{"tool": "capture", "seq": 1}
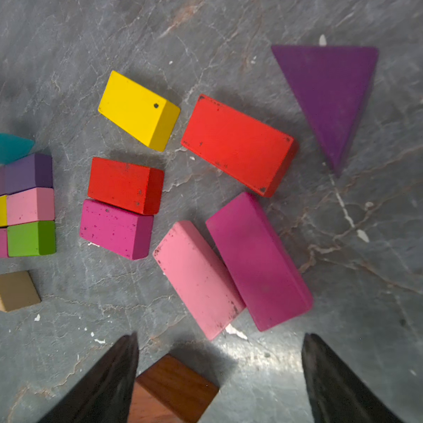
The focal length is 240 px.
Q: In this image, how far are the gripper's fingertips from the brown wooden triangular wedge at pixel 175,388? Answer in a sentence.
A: From the end effector fingertips to the brown wooden triangular wedge at pixel 175,388 it is 6.8 cm.
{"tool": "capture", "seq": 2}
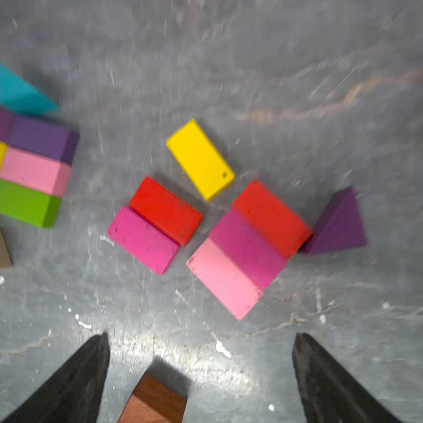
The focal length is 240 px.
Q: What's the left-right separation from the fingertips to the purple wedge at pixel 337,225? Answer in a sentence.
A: Centering the tool tip on the purple wedge at pixel 337,225 calls for a sideways translation of 9.6 cm right.
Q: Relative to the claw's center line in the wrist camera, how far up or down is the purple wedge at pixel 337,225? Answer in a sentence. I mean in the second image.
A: Looking through the wrist camera, the vertical separation between the gripper's forward line and the purple wedge at pixel 337,225 is 0.3 cm up.
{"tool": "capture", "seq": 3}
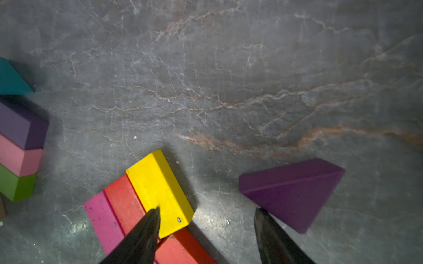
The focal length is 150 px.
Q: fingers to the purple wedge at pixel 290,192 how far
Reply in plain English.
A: Straight-line range from the fingertips to the purple wedge at pixel 290,192: 5.1 cm.
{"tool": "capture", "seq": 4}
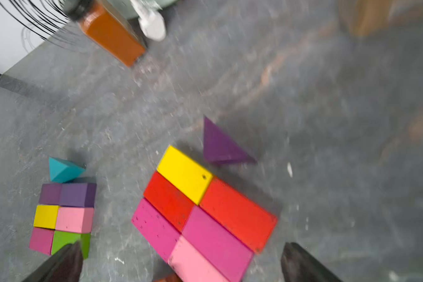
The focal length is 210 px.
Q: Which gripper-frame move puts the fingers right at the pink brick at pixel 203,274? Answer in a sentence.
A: Measured from the fingertips in the gripper frame, the pink brick at pixel 203,274 lies 1.7 cm right, 9.2 cm down and 4.8 cm forward.
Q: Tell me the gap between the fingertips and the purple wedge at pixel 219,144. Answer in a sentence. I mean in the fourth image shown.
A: The gap from the gripper tips to the purple wedge at pixel 219,144 is around 10.5 cm.
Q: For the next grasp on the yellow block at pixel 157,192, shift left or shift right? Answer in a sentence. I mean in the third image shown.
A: With respect to the fingers, the yellow block at pixel 157,192 is located on the left.
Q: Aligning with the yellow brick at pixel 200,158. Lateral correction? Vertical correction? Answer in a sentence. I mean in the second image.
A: For the TCP to aim directly at the yellow brick at pixel 200,158, the required in-plane correction is 0.2 cm left and 3.4 cm up.
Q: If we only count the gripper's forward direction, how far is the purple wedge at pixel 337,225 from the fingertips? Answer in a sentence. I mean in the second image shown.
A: The forward offset of the purple wedge at pixel 337,225 from the gripper's fingertips along the gripper's pointing direction is 8.6 cm.
